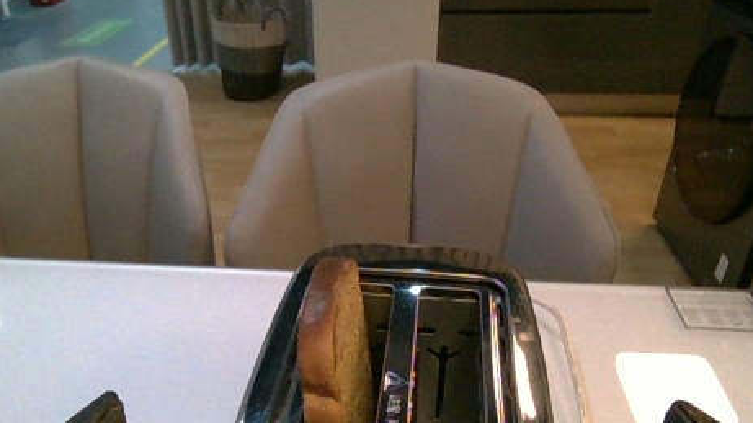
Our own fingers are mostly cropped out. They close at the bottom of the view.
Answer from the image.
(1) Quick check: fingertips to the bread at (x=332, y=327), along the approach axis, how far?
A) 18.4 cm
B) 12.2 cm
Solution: A) 18.4 cm
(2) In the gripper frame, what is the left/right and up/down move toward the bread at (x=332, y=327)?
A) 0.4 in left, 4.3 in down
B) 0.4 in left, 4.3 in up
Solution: A) 0.4 in left, 4.3 in down
